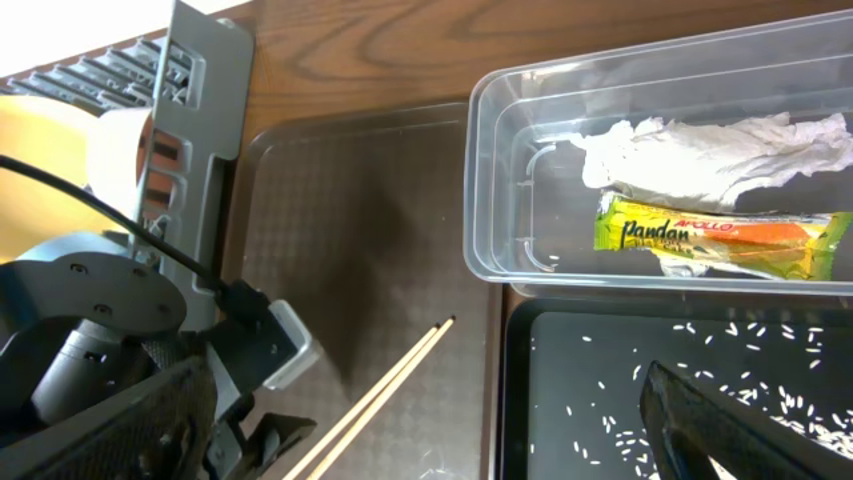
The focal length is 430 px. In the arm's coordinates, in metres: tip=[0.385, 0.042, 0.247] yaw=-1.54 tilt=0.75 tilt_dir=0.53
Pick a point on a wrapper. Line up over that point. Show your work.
Wrapper: pixel (721, 236)
Where the gripper would land: (563, 350)
Error right in the image: about 0.104 m
Error up in the image: about 0.073 m
Image right, in the arm's axes = (cos(yaw), sin(yaw)) = (cos(-1.54), sin(-1.54)) = (0.031, -1.000)
Image up, in the arm's axes = (-sin(yaw), cos(yaw)) = (1.000, 0.031)
Move = error right * image right + error up * image up = 0.104 * (0.031, -1.000) + 0.073 * (1.000, 0.031) = (0.076, -0.102) m
Target = tip + move = (0.385, 0.042) + (0.076, -0.102) = (0.461, -0.060) m
Distance to move = sqrt(0.076^2 + (-0.102)^2) = 0.127 m
Lined up already (within 0.02 m)? 0.127 >= 0.02, so no
